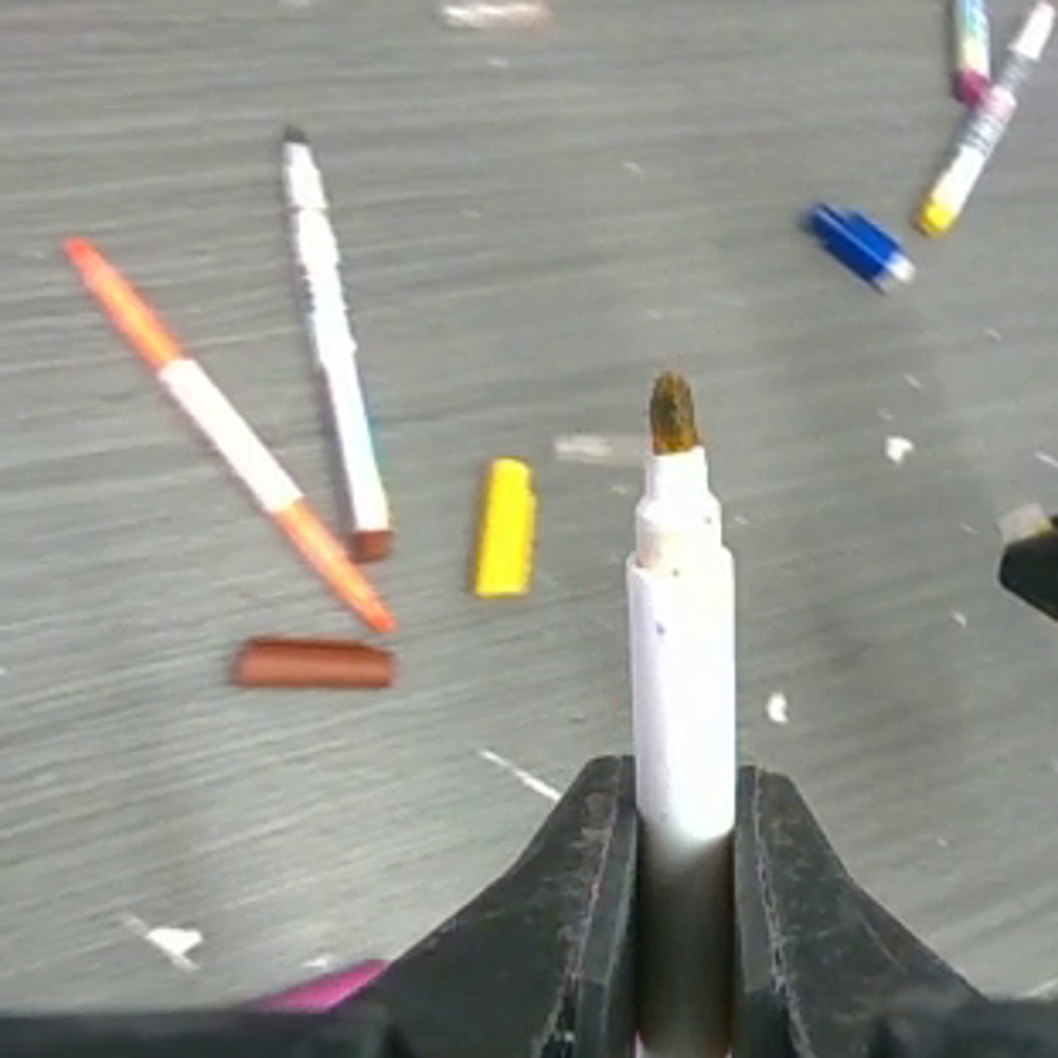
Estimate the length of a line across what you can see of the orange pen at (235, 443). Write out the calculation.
True size ~ 13.9 cm
Endpoints: (70, 238), (387, 630)
Size in the image = sqrt((387 - 70)**2 + (630 - 238)**2) = 504 px
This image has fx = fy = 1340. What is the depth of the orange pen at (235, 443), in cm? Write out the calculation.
Depth = focal length * true size / size in the image = 1340 * 13.9 / 504 = 37.0 cm
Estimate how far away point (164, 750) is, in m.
0.352
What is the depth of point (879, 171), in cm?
48.8
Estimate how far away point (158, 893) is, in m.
0.344
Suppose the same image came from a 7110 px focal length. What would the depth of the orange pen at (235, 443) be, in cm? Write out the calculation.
Depth = focal length * true size / size in the image = 7110 * 13.9 / 504 = 196.1 cm
